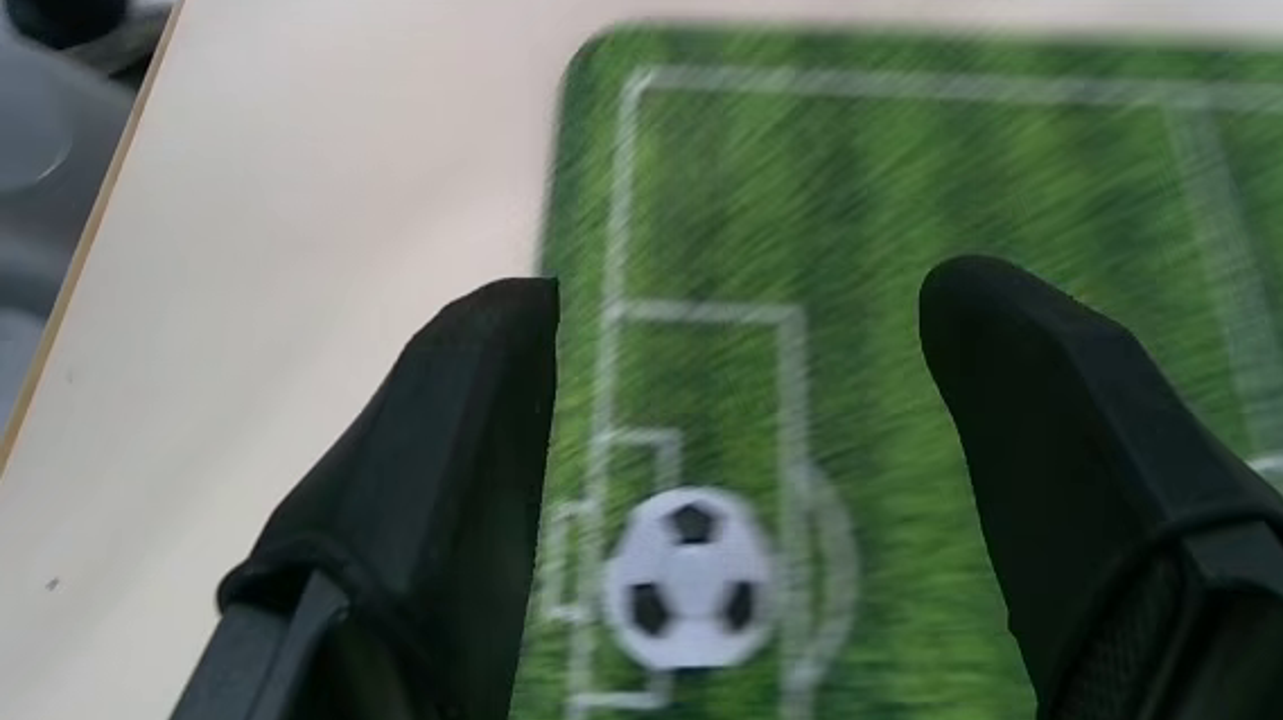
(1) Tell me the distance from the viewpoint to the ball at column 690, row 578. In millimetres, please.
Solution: 130mm.
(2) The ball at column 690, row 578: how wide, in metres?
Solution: 0.025m.
